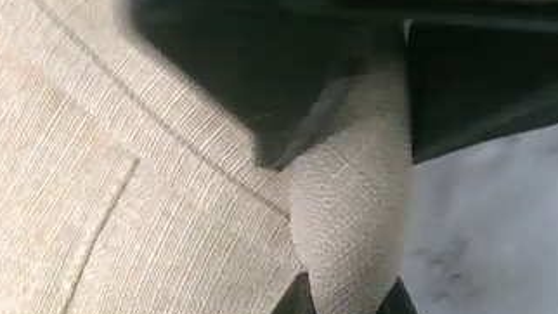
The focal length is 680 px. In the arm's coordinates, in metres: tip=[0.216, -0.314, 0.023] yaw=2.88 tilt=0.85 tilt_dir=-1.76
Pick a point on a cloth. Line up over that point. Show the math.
Cloth: pixel (54, 226)
Where the gripper would land: (351, 293)
Offset right in the image ≈ -0.073 m
Offset up in the image ≈ 0.015 m
Image right, in the arm's axes = (cos(yaw), sin(yaw)) = (cos(2.88), sin(2.88)) = (-0.966, 0.259)
Image up, in the arm's axes = (-sin(yaw), cos(yaw)) = (-0.259, -0.966)
Move = offset right · image right + offset up · image up = -0.073 · (-0.966, 0.259) + 0.015 · (-0.259, -0.966) = (0.067, -0.033) m
Target = tip + move = (0.216, -0.314) + (0.067, -0.033) = (0.283, -0.347) m
Distance to move = √(0.067² + (-0.033)²) = 0.075 m
Lined up before moving (within 0.02 m)? 0.075 ≥ 0.02, so no
